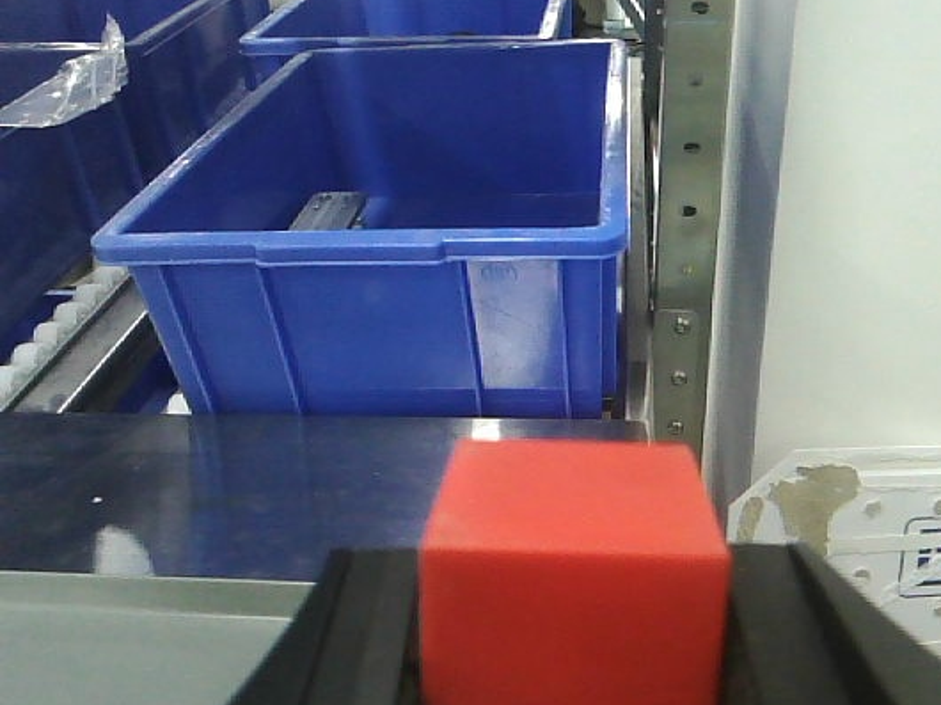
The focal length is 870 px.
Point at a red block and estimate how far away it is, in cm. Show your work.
Position in the image: (577, 562)
Edges: (421, 617), (723, 627)
Size in the image = √((723 − 421)² + (627 − 617)²) = 302 px
Physical size ≈ 3.2 cm
Distance from the camera = focal length × physical size / size in the image = 870 × 3.2 / 302 = 9.2 cm
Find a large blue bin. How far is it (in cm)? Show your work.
Position in the image: (467, 304)
Edges: (103, 229), (625, 229)
Size in the image = 625 − 103 = 522 px
Physical size ≈ 34.3 cm
Distance from the camera = focal length × physical size / size in the image = 870 × 34.3 / 522 = 57.2 cm
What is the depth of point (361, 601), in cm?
10.0
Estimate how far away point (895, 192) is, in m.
0.725
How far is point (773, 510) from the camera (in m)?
0.860
